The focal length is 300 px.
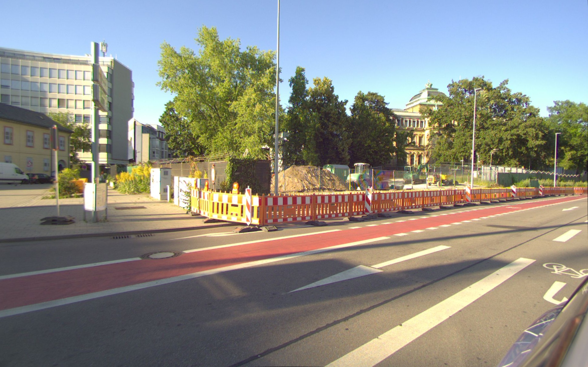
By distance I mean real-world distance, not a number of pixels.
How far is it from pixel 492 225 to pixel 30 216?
52.9 ft

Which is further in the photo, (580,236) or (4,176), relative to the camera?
(4,176)

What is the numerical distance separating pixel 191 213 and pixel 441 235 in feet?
29.0

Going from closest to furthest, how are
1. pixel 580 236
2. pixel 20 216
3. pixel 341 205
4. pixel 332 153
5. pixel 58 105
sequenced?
pixel 580 236, pixel 20 216, pixel 341 205, pixel 332 153, pixel 58 105

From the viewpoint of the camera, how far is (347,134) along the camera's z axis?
5192cm

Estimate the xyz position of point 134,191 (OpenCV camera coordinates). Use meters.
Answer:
(-11.43, 0.80, 22.30)

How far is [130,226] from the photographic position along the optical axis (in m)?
9.43

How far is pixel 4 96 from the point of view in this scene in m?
66.0

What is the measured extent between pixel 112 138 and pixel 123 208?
69.6 metres

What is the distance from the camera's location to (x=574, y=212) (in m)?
14.8

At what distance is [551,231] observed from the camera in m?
8.99

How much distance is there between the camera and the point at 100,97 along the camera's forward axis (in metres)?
9.27

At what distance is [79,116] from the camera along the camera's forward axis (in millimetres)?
71530

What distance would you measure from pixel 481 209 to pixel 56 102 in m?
84.2

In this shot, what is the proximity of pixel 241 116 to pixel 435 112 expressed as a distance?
50992 millimetres

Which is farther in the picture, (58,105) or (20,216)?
(58,105)

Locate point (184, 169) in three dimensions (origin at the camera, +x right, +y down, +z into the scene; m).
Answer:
(-7.25, -0.70, 20.89)

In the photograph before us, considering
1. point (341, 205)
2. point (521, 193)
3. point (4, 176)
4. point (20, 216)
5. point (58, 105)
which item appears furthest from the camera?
point (58, 105)

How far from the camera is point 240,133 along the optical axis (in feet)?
130

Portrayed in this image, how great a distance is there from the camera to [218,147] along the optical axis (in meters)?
43.9

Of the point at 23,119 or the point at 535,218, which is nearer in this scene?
the point at 535,218

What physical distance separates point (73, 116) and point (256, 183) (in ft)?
209

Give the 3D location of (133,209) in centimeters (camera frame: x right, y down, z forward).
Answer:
(-685, 123, 1330)
